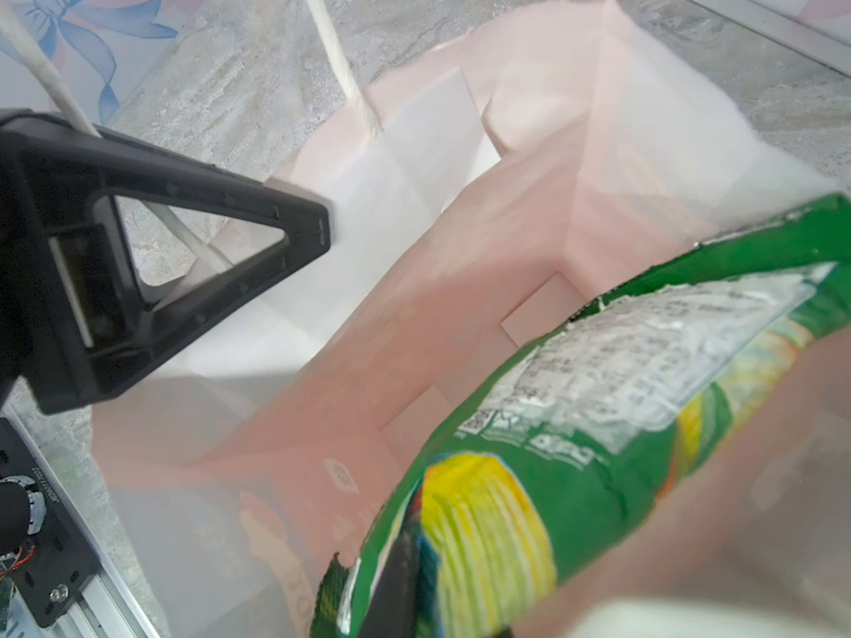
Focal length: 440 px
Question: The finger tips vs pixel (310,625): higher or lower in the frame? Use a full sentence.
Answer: The finger tips are higher in the frame.

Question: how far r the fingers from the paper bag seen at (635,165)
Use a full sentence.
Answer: Measured at the fingertips, my distance to the paper bag seen at (635,165) is 0.131m.

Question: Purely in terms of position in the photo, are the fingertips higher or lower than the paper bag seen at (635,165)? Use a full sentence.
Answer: In the photo, the fingertips appear lower than the paper bag seen at (635,165).

